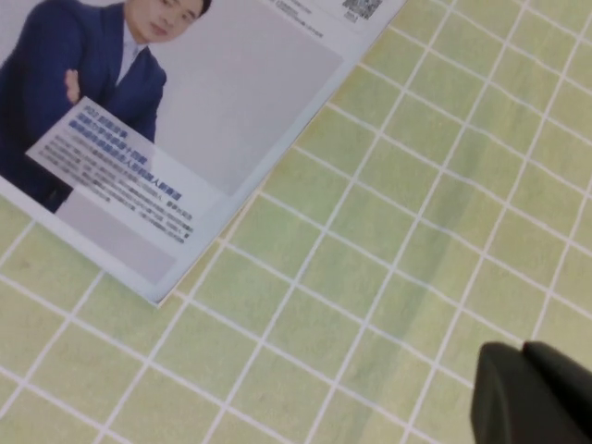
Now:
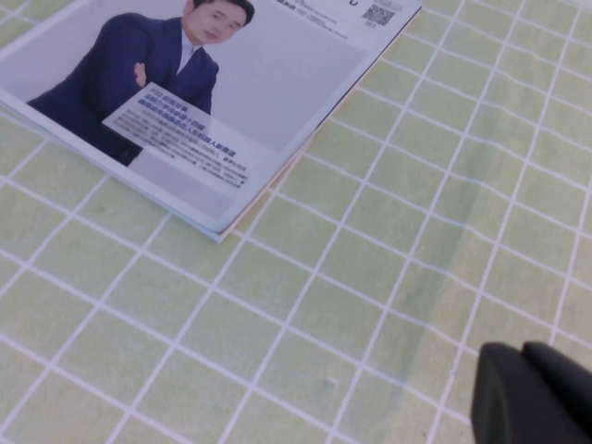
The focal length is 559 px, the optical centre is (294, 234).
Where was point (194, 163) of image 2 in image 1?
[133, 208]
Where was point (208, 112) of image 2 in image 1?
[152, 139]
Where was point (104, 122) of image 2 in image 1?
[28, 153]
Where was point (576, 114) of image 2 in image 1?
[571, 141]
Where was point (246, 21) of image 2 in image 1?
[202, 10]
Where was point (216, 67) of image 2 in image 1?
[164, 76]
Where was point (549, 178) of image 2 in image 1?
[528, 225]
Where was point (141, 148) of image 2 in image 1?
[71, 188]
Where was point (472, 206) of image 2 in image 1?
[439, 260]
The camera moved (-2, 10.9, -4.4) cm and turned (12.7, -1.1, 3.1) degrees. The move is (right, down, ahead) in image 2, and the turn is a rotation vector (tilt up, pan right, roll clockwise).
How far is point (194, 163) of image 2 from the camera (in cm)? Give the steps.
Match in image 1: (133, 208)
Lens distortion: small
With the camera's turn undone = (133, 208) rotated by (-12.7, 1.1, -3.1) degrees = (144, 341)
Shift in y = 341 - 163 = 178 px
Pixels from centre = 341 - 234 = 107 px
Depth = (focal length * move down - pixels from centre * move ahead) / shift = (559 * 10.9 - 107 * (-4.4)) / 178 = (6093.1 - (-470.8)) / 178 = 6563.9 / 178 = 36.9 cm
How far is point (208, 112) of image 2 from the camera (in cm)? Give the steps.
Match in image 1: (152, 139)
Lens distortion: small
With the camera's turn undone = (152, 139) rotated by (-12.7, 1.1, -3.1) degrees = (163, 271)
Shift in y = 271 - 112 = 159 px
Pixels from centre = 271 - 234 = 37 px
Depth = (focal length * move down - pixels from centre * move ahead) / shift = (559 * 10.9 - 37 * (-4.4)) / 159 = (6093.1 - (-162.8)) / 159 = 6255.9 / 159 = 39.3 cm
